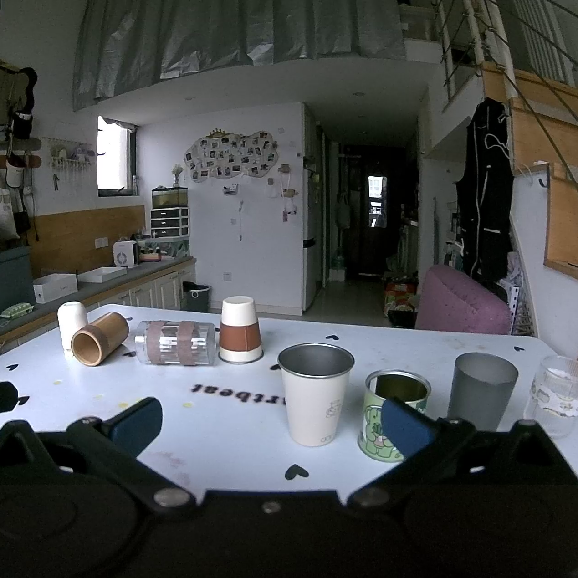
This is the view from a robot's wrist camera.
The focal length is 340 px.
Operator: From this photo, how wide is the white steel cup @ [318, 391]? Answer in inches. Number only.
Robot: 2.6
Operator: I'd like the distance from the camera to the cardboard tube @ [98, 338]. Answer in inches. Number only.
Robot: 21.2
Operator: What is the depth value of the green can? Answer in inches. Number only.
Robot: 14.1
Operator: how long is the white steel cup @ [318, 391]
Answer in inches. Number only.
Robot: 4.6
